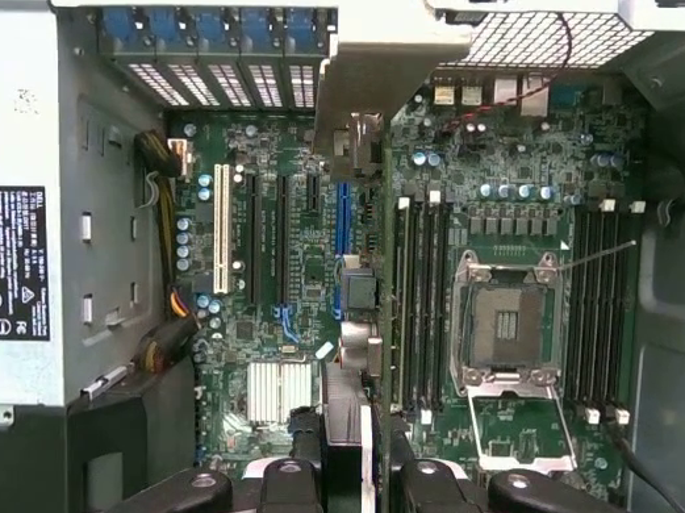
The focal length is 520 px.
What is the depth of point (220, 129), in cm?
35.0
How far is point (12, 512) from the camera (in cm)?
21.9
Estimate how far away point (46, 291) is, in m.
0.21
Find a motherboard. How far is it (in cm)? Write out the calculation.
Position in the image: (522, 192)
Edges: (177, 264), (633, 293)
Size in pixels = √((633 - 177)² + (293 - 264)²) = 457 px
Physical size ≈ 31.4 cm
Distance from the camera = focal length · physical size / size in pixels = 520 · 31.4 / 457 = 35.7 cm
